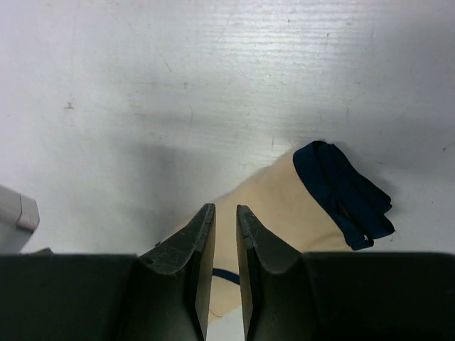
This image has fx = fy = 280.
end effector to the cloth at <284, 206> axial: 3.6 centimetres
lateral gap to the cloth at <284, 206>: 4.8 centimetres right
